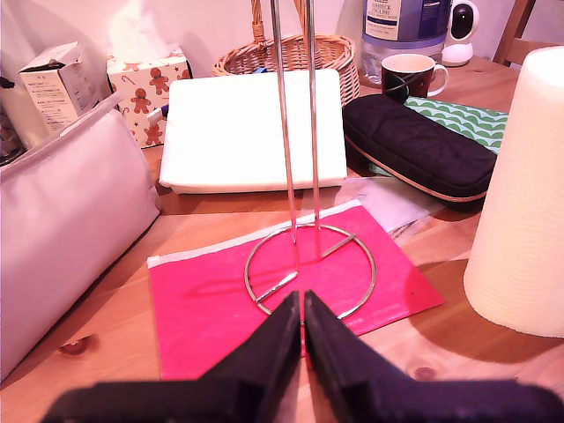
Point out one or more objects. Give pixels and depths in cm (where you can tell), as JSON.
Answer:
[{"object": "stand", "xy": [315, 159]}, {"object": "roll", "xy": [521, 194], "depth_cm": 27.4}]

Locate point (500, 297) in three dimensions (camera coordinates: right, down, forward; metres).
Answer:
(0.174, 0.066, 0.328)

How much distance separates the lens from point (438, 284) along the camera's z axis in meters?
0.378

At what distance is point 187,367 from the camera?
1.115 ft

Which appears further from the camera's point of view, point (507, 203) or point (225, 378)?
point (507, 203)

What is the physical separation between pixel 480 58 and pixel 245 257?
0.643m

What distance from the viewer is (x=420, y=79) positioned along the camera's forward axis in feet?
2.009

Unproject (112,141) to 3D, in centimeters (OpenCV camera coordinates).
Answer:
(-18.4, -7.9, 42.0)

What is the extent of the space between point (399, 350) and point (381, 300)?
1.94 inches

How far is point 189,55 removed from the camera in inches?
27.18

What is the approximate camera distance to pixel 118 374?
34.4 centimetres

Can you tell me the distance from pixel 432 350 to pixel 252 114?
12.90 inches

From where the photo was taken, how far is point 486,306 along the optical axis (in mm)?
344

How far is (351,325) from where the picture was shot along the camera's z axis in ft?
1.149

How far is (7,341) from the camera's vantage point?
347 millimetres

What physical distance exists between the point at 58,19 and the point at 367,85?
0.518 metres

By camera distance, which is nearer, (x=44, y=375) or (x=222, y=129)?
(x=44, y=375)

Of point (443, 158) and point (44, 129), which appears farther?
point (44, 129)
